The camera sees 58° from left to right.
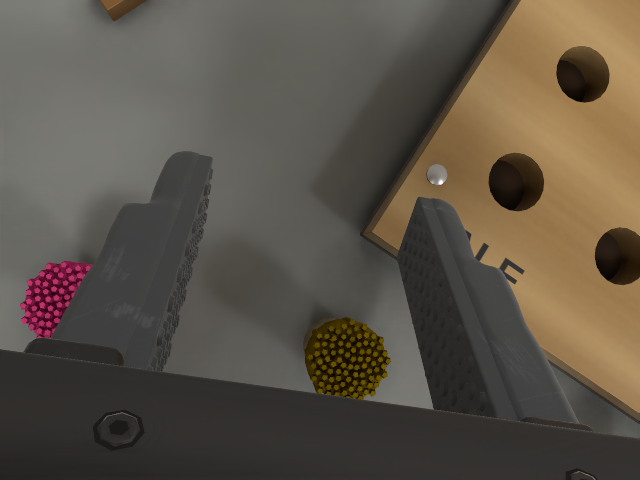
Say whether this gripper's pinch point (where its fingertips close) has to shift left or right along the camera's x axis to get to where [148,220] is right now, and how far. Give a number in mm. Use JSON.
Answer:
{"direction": "left", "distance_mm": 30}

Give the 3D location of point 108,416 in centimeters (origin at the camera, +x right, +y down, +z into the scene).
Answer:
(-2.1, 1.8, 5.8)

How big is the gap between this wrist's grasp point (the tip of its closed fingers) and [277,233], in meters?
0.08

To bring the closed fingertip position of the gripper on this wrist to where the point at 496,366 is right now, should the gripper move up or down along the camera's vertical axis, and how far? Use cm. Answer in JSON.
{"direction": "down", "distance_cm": 3.0}

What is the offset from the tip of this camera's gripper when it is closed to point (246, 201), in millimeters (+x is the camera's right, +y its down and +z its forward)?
(-27, -7, 81)

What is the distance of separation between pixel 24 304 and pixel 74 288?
0.02 metres

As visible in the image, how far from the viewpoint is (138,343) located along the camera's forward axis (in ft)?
0.28

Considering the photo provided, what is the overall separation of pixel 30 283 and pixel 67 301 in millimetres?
13

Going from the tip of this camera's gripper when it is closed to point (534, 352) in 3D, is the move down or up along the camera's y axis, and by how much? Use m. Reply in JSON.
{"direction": "down", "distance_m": 0.028}

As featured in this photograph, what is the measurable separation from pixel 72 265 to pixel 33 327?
22mm

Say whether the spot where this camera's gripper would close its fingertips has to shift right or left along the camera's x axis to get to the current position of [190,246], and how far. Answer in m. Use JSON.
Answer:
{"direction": "left", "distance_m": 0.023}

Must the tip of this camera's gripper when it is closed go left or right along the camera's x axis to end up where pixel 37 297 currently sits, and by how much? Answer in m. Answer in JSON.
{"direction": "left", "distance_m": 0.085}

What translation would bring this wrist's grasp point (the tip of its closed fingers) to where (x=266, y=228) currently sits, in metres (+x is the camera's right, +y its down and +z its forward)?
(-0.019, 0.003, 0.081)

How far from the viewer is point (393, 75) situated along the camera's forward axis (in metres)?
0.24

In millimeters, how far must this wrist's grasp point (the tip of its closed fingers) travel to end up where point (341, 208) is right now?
87

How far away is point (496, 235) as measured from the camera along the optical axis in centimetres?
22.2

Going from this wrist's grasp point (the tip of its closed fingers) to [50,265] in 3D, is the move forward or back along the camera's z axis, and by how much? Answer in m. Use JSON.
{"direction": "forward", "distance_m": 0.029}

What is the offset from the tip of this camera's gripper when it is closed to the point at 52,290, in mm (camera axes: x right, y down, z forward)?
(-80, 24, 28)

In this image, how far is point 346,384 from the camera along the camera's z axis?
194mm

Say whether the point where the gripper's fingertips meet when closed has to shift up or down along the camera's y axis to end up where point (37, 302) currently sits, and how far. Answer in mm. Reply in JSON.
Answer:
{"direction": "down", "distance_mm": 28}
